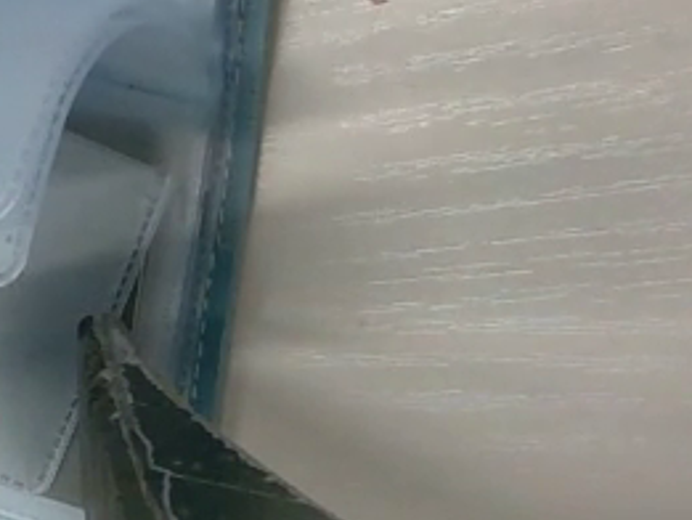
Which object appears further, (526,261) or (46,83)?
(526,261)

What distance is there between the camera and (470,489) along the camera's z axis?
0.487 ft

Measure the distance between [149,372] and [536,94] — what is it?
5.6 cm

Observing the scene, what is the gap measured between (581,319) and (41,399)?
0.07 m

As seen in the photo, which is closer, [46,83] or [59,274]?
[46,83]

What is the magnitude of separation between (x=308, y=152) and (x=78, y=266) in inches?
1.28

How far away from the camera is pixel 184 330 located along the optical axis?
0.15 meters

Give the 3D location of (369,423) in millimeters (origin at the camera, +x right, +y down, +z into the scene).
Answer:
(2, 20, 150)

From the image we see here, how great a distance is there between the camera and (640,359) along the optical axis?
0.465 feet

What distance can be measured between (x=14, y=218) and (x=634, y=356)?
72 mm

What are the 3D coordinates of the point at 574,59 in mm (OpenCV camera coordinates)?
(24, -23, 139)

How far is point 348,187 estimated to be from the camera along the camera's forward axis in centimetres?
14.7

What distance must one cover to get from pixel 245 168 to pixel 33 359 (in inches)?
1.48

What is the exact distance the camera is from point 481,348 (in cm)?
14.6

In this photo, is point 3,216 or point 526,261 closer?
point 3,216

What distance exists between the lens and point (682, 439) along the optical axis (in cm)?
14.2

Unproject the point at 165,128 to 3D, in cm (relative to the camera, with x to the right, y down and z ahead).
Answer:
(-2.3, -1.6, 14.4)

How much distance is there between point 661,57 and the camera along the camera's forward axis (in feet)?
0.45

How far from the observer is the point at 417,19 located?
0.466ft

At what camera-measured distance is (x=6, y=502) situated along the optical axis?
0.530ft
